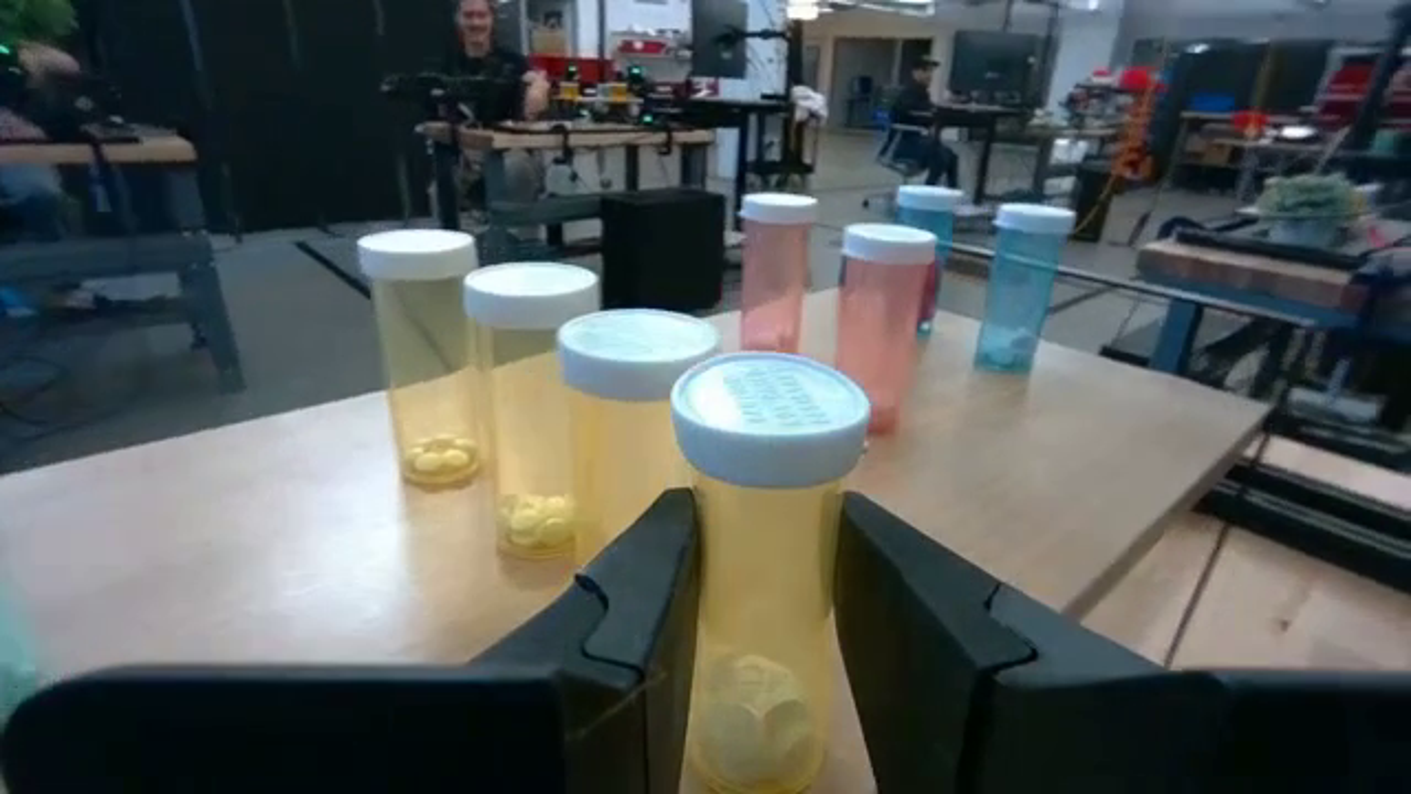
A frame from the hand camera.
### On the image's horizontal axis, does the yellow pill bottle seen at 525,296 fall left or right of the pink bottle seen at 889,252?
Left.

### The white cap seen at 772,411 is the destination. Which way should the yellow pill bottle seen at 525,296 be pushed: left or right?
Right.

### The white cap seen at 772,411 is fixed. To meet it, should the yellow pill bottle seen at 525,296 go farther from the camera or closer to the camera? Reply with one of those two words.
Closer.

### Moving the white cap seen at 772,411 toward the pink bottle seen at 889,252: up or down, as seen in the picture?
Up.

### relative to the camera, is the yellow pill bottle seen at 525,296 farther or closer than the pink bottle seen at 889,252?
Closer.

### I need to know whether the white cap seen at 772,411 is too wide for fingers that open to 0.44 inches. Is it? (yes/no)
Yes.

